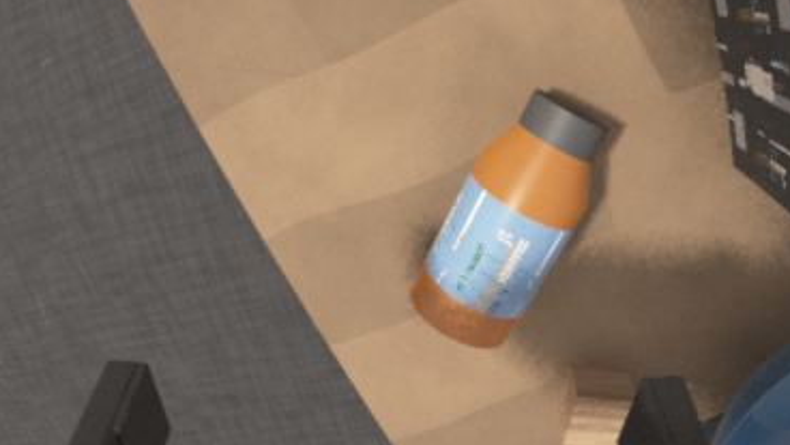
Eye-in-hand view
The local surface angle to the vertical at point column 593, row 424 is 90°.
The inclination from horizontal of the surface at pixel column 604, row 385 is 90°.
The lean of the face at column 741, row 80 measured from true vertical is 0°.
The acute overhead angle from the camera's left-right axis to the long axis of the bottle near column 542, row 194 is 66°.
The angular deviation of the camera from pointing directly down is 23°.
